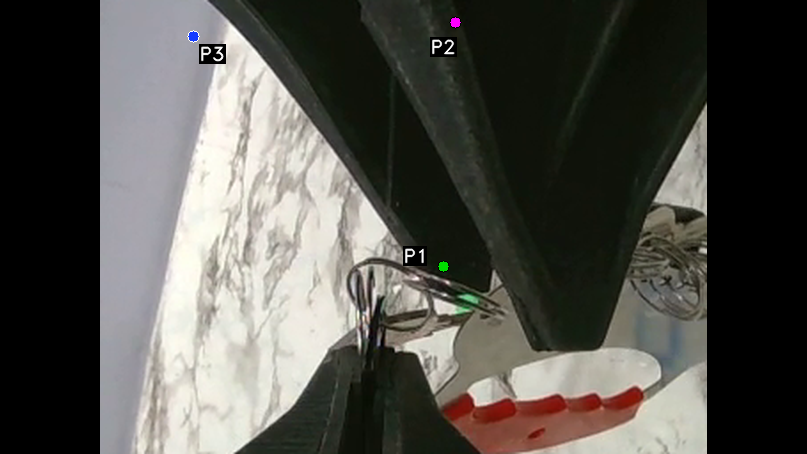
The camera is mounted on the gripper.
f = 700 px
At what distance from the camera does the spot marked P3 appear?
26.4 inches

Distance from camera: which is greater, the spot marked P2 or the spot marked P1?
the spot marked P1

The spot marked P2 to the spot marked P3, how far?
25.0 inches

